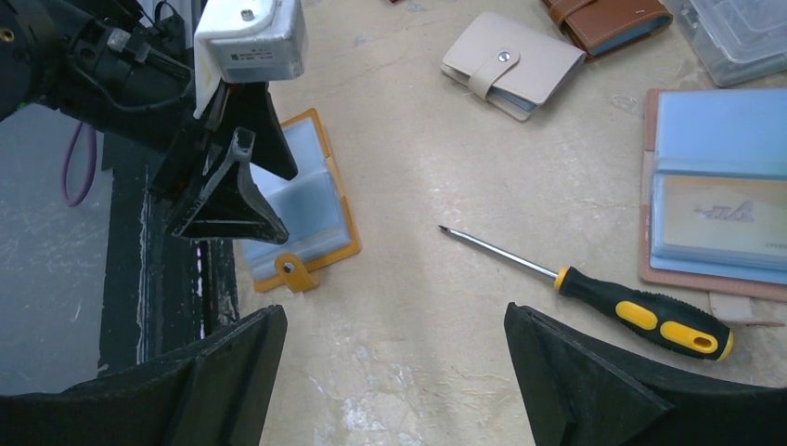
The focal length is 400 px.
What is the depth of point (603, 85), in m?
0.341
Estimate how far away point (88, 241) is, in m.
0.436
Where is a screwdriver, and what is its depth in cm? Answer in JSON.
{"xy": [670, 322], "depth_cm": 24.0}
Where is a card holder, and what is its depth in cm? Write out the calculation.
Location: (507, 60)
Endpoints: (488, 102), (530, 30)
Apparent size = √((530 - 488)² + (102 - 30)²) = 83 px
Actual size ≈ 7.3 cm
Distance = focal length · actual size / apparent size = 400 · 7.3 / 83 = 35.2 cm
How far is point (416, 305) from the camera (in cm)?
31.7
